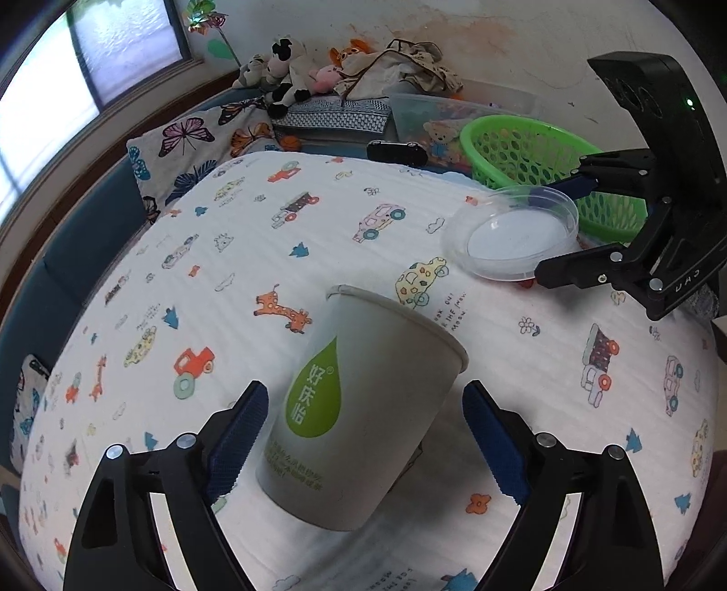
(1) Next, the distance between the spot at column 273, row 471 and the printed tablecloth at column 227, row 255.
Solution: Roughly 20.6cm in a straight line.
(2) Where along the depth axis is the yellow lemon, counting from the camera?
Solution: There isn't a yellow lemon in this view.
